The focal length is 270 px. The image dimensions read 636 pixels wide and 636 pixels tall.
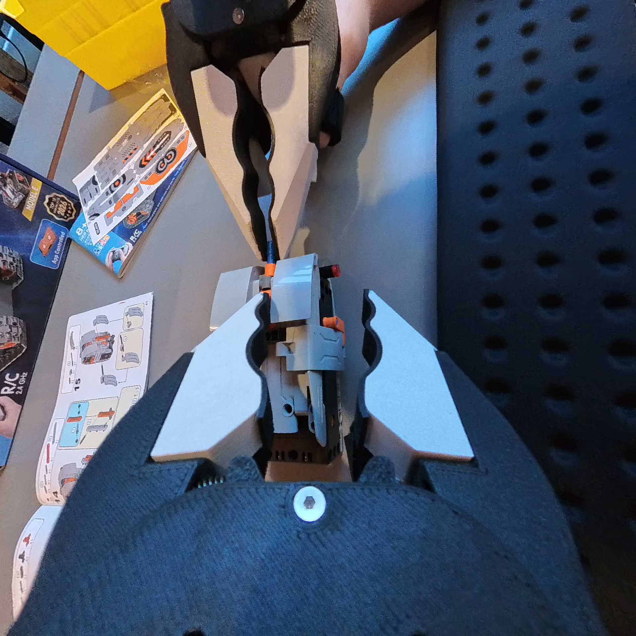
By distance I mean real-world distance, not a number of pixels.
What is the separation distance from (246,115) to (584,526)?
0.250m

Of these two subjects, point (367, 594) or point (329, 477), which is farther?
point (329, 477)

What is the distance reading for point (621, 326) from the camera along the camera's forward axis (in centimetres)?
11.9

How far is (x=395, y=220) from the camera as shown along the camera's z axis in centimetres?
19.0

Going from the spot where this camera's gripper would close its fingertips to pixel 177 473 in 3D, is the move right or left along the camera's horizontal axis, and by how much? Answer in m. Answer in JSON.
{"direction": "left", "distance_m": 0.030}

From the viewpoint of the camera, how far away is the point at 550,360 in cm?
12.5

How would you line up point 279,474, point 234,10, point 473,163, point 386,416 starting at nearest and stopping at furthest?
point 386,416 → point 234,10 → point 473,163 → point 279,474

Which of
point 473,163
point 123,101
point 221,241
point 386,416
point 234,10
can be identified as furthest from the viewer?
point 123,101

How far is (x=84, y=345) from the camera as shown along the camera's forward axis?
27.7cm

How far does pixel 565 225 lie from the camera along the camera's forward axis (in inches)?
5.29

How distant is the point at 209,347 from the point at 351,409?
0.360 feet

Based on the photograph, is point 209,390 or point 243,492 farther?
point 209,390

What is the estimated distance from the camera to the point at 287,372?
0.148 metres

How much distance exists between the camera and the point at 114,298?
28.0cm

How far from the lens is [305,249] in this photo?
0.690 feet

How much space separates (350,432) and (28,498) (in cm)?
33.3

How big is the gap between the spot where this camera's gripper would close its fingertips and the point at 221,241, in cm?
13.7

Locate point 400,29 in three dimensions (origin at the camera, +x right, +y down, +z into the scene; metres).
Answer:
(0.069, -0.241, 0.222)

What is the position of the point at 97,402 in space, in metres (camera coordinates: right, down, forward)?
(-0.206, 0.079, 0.250)

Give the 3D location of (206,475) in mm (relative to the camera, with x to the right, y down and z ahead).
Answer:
(-26, 37, 63)

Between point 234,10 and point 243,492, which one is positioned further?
point 234,10

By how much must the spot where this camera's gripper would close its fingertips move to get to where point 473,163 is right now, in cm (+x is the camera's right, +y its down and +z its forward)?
(9.2, -7.7, 0.5)

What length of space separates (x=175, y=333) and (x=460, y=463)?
241mm

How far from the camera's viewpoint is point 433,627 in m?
0.037

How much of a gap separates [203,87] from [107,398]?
10.26 inches

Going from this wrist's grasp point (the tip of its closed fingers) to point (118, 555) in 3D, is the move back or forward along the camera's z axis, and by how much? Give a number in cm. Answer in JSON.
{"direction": "back", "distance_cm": 10.9}

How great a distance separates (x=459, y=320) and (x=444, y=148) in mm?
114
